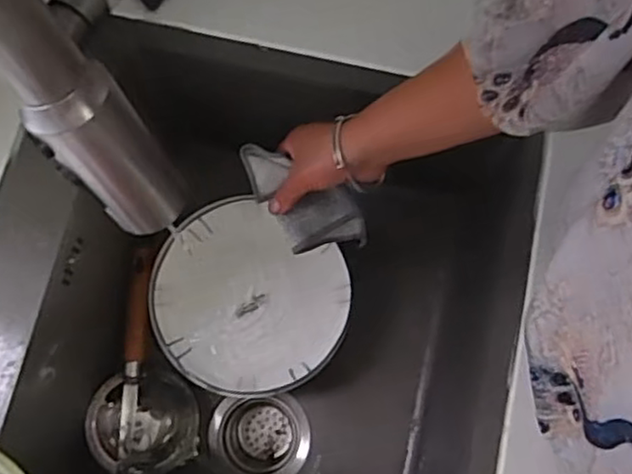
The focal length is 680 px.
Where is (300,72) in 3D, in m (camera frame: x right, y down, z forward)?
(-0.014, -0.147, 0.605)

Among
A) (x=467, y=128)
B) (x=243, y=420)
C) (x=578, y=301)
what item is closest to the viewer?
(x=578, y=301)

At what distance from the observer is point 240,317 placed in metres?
0.715

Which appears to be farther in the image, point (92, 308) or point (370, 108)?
point (92, 308)

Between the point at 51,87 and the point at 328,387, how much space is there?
0.568 meters

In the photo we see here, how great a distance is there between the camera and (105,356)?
28.72 inches

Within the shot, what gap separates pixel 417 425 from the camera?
2.397ft

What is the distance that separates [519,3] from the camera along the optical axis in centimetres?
42.9

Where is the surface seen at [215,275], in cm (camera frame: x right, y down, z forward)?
(-10.8, 4.2, 72.9)

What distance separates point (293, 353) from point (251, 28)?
1.054ft

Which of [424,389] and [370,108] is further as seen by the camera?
[424,389]

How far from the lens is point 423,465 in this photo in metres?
0.716

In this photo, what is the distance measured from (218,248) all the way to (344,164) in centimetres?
24.2

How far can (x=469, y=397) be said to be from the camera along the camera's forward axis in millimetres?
735

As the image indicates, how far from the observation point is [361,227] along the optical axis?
25.46 inches

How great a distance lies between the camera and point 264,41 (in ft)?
1.984

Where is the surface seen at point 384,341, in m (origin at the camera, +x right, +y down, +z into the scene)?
(0.076, 0.117, 0.756)

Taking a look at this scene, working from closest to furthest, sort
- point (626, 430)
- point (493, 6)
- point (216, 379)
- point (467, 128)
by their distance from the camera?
point (626, 430) → point (493, 6) → point (467, 128) → point (216, 379)

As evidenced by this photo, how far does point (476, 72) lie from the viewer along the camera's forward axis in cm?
43.6

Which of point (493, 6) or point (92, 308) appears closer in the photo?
point (493, 6)

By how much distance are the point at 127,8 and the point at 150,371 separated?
0.358m

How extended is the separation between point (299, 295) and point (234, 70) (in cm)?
24.3

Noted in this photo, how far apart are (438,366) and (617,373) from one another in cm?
44.9
